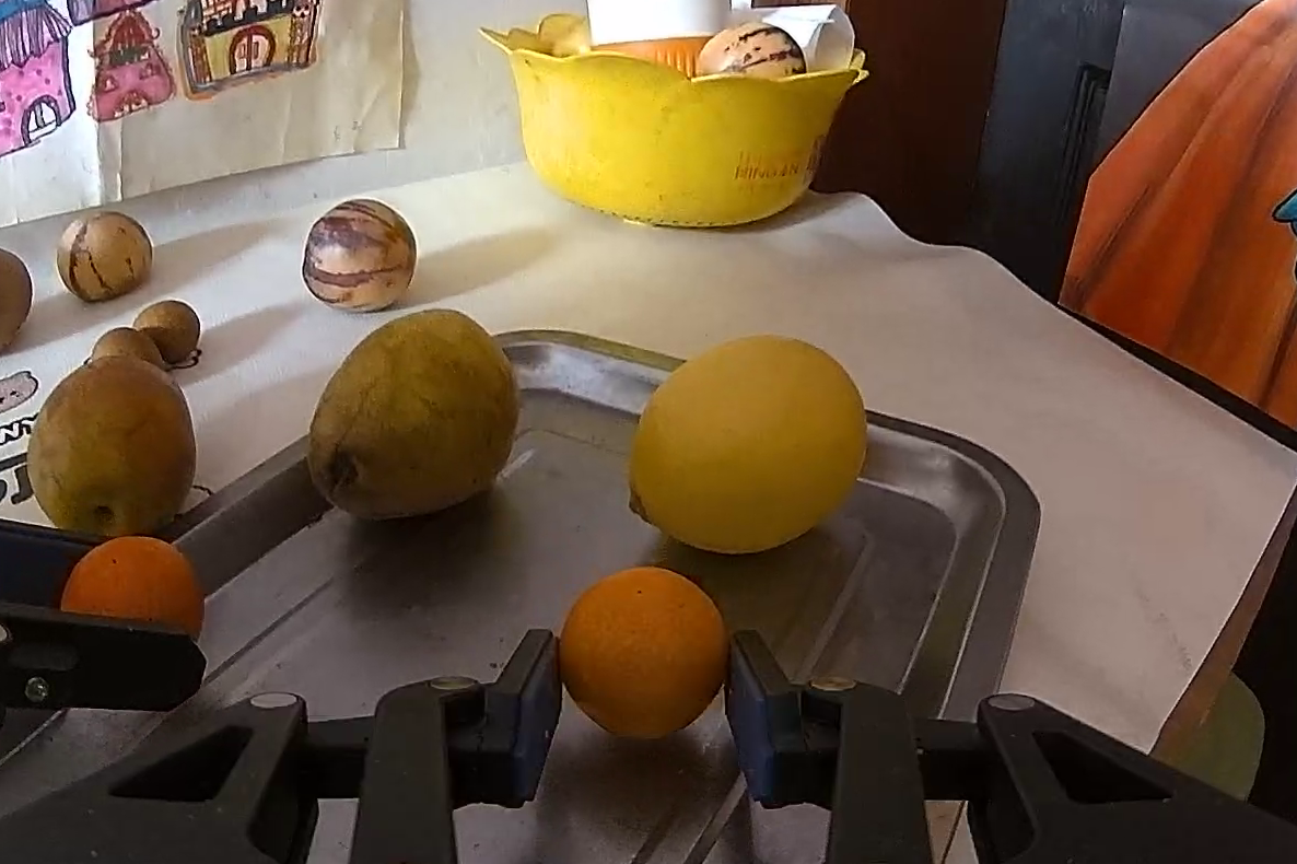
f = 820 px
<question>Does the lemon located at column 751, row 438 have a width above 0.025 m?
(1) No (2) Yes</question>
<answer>2</answer>
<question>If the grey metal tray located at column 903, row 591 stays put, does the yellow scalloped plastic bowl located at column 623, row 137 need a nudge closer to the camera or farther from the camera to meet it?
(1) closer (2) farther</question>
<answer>1</answer>
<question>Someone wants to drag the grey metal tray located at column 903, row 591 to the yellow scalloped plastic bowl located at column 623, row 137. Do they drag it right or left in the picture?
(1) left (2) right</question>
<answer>1</answer>
